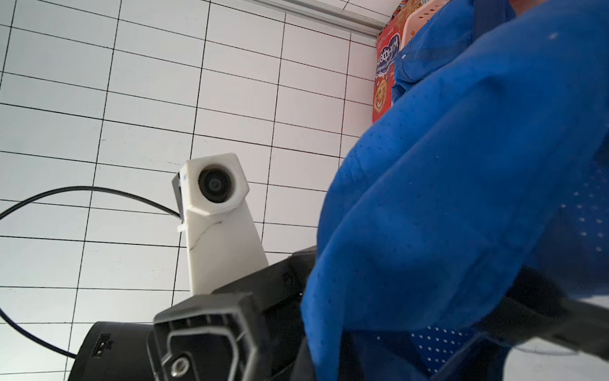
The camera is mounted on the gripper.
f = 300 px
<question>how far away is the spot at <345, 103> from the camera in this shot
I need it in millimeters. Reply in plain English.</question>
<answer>From the lens, the spot at <345, 103> is about 735 mm away.</answer>
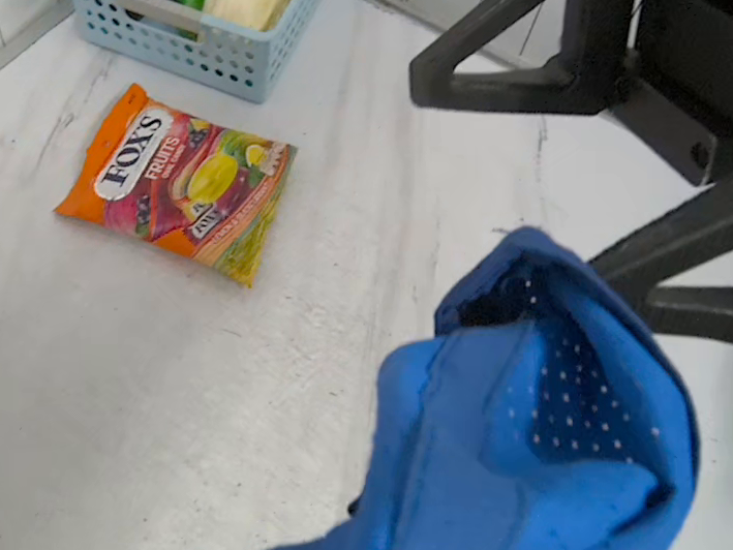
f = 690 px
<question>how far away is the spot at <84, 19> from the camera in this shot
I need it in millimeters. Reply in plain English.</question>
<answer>From the lens, the spot at <84, 19> is about 597 mm away.</answer>
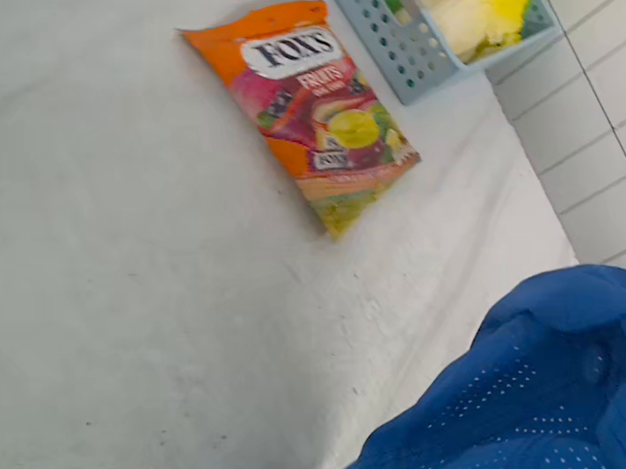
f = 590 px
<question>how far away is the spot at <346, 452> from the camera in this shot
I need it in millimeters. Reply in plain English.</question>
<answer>From the lens, the spot at <346, 452> is about 416 mm away.</answer>
